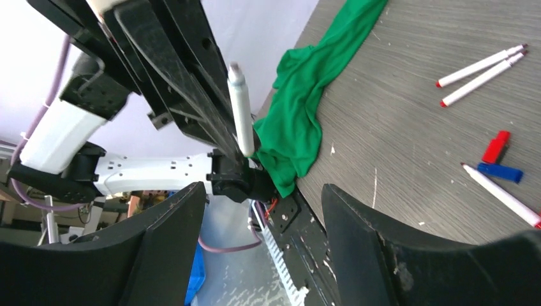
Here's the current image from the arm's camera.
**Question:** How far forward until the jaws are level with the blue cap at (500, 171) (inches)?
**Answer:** 2.7 in.

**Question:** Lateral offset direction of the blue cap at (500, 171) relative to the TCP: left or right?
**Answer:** Right.

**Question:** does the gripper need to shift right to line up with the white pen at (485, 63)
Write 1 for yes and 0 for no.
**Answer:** 1

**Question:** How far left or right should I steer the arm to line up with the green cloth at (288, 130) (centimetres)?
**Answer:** Right 4.3 cm.

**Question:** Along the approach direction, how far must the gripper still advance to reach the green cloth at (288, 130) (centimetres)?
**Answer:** 28.9 cm.

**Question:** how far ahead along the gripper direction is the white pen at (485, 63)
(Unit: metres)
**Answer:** 0.184 m.

